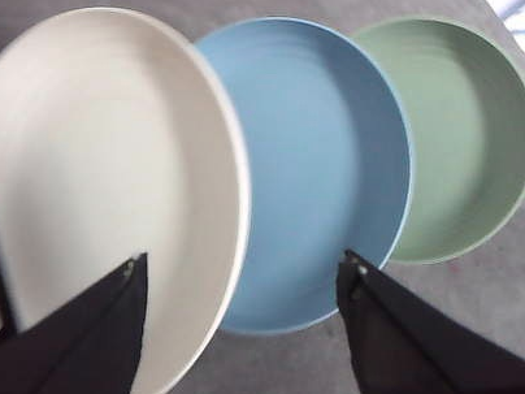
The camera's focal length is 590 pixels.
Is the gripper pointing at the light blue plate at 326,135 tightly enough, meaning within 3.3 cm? No.
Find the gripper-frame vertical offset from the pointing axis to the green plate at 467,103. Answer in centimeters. 5.6 cm down.
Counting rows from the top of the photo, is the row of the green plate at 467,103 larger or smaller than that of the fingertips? Smaller.
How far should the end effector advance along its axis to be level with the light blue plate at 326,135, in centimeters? 24.8 cm.
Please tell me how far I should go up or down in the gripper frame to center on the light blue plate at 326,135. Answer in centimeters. 5.2 cm down.
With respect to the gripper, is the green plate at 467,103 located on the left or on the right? Right.
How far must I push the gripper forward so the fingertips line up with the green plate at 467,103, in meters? 0.340 m.
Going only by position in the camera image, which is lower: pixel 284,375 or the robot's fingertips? Pixel 284,375.
